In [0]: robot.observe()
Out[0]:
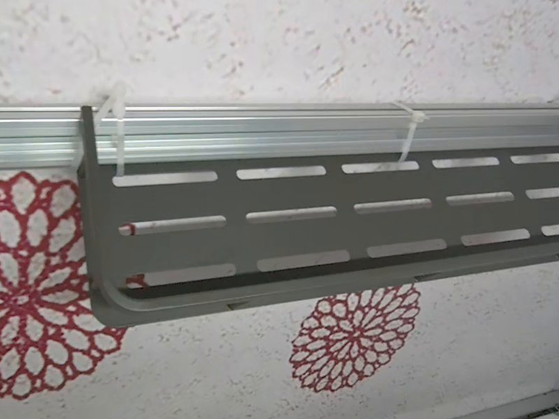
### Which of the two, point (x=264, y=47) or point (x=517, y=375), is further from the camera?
point (x=517, y=375)

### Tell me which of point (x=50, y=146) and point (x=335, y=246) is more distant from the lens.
point (x=335, y=246)

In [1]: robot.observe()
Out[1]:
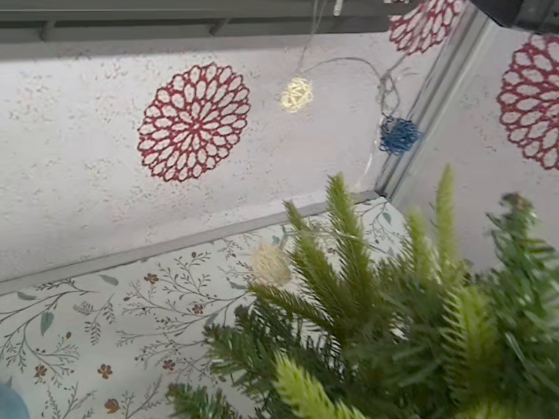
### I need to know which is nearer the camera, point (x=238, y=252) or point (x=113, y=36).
point (x=113, y=36)

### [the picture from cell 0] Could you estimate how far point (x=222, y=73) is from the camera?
~0.335 m

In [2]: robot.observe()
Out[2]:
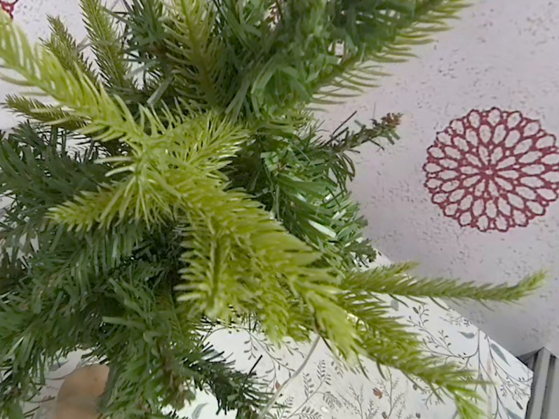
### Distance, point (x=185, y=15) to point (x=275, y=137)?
~0.061 m

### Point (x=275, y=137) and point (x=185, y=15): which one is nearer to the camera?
point (x=185, y=15)

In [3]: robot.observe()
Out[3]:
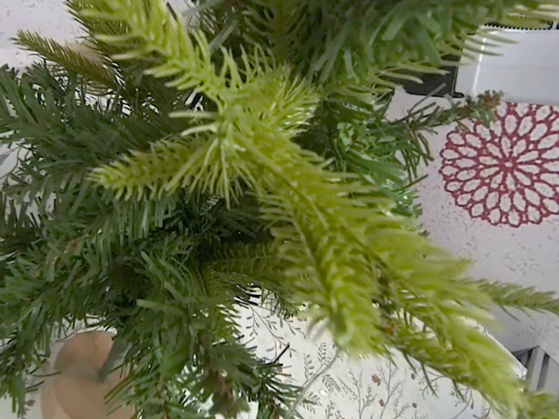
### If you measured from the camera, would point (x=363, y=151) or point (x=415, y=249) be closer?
point (x=415, y=249)

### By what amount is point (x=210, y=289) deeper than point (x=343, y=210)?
~0.094 m

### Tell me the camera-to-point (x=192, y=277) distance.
~0.191 m

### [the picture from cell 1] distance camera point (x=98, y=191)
~0.573 m

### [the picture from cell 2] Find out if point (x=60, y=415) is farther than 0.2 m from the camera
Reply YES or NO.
YES

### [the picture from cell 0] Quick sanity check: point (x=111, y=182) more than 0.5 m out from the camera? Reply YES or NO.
NO

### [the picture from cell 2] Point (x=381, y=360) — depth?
~0.182 m

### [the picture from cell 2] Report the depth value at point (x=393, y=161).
~0.818 m

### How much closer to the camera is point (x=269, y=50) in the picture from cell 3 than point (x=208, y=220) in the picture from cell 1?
0.562 m

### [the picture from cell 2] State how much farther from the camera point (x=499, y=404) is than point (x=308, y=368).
~0.110 m

